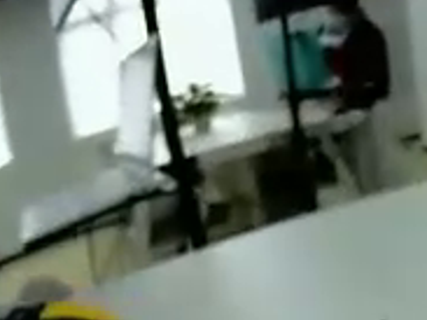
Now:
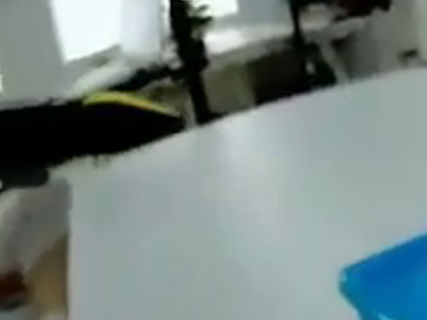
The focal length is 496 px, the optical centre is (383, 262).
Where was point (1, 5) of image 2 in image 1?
[14, 75]
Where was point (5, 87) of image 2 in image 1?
[16, 158]
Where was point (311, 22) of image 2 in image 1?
[311, 115]
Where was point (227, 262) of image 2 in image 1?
out of view
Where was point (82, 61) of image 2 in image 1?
[91, 142]
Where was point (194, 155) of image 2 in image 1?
[182, 289]
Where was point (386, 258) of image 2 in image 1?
out of view
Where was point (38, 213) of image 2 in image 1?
hidden
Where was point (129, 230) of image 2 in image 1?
out of view
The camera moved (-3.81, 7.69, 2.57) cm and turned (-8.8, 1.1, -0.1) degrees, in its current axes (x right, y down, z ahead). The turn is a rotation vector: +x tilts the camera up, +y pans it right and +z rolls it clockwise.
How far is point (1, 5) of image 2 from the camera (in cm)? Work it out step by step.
In image 1: (14, 75)
Lens distortion: too large to triangulate
Estimated depth ≈ 268.2 cm
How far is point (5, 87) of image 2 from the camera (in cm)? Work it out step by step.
In image 1: (16, 158)
Lens distortion: too large to triangulate
Estimated depth ≈ 299.1 cm
